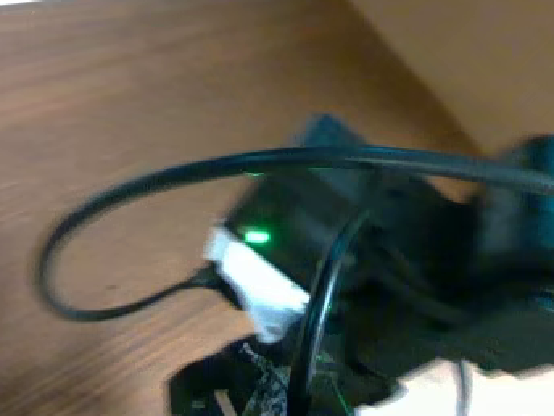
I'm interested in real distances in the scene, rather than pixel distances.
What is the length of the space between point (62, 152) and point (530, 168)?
46.7cm

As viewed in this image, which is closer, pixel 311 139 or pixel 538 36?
pixel 311 139

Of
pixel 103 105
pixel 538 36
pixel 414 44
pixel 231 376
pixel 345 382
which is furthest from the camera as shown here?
pixel 414 44

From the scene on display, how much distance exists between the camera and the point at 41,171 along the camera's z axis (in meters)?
0.517

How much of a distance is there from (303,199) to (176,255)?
0.341 m

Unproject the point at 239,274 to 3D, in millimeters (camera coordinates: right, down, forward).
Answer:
(-21, 39, 303)

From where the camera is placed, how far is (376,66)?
0.877 meters

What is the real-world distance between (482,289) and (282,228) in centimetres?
8.4

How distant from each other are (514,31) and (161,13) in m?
0.525

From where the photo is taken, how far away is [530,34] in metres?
0.771

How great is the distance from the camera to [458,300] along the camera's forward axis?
19.1 centimetres

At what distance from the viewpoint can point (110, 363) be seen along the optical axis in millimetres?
452

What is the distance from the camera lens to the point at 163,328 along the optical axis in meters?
0.487

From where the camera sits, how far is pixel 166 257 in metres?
0.526

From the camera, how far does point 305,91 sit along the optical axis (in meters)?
0.759

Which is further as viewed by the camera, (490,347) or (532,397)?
(532,397)

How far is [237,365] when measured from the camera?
282 mm

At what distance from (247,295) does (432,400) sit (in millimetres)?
368

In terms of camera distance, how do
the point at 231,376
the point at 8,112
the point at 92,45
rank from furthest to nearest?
the point at 92,45 > the point at 8,112 > the point at 231,376

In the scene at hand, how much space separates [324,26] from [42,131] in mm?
508

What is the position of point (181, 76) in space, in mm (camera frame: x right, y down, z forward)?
(-119, -164, 666)

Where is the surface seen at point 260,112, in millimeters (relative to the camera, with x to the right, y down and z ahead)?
(-21, -126, 695)

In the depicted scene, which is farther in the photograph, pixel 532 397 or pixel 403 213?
pixel 532 397
